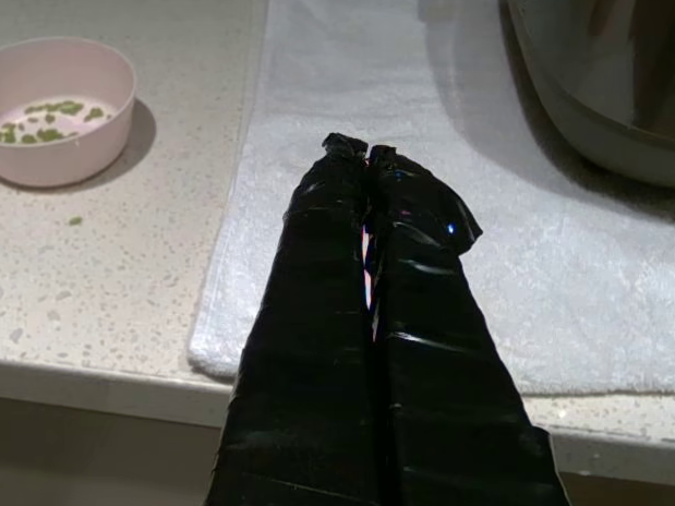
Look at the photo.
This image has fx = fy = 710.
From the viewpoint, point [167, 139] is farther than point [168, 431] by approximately eight centimetres.
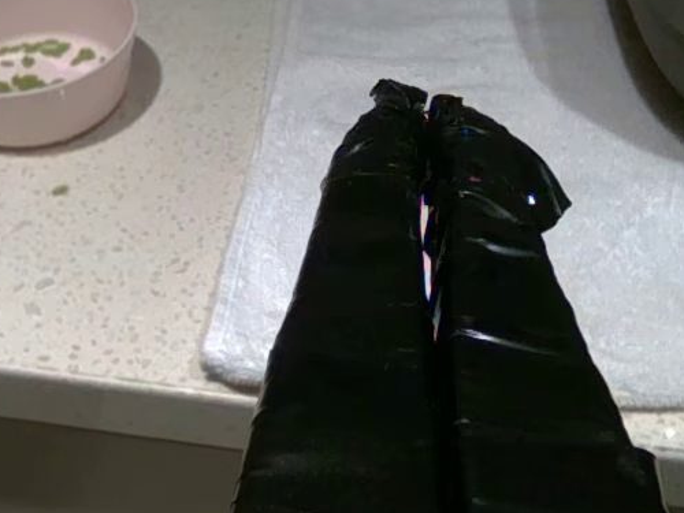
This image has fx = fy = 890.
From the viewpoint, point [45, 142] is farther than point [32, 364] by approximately eight centimetres.
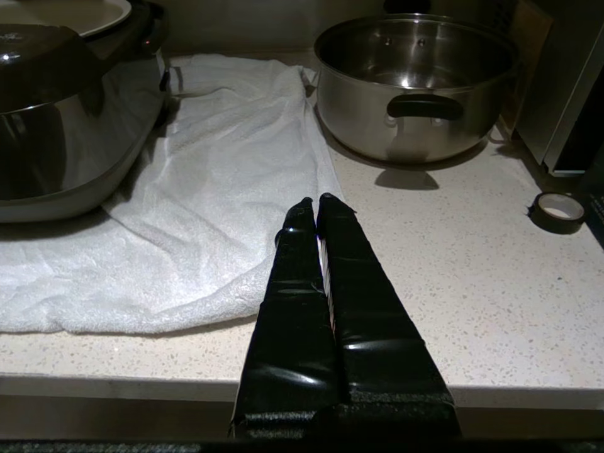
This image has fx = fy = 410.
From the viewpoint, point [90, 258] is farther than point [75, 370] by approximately seven centimetres.
